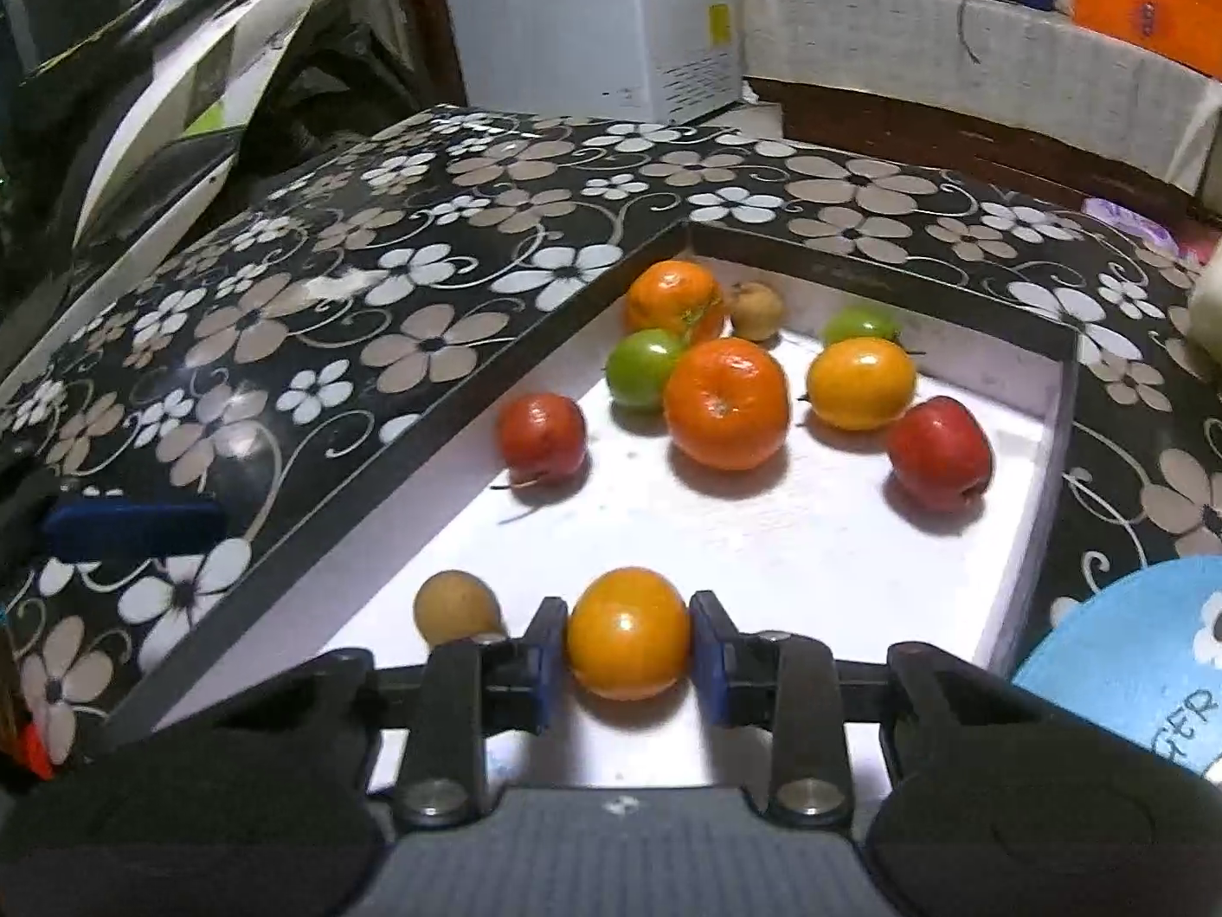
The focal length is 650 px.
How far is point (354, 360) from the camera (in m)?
0.298
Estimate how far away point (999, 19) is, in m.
1.047
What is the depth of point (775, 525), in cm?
19.7
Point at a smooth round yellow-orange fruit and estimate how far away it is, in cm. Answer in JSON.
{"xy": [631, 623], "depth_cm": 13.1}
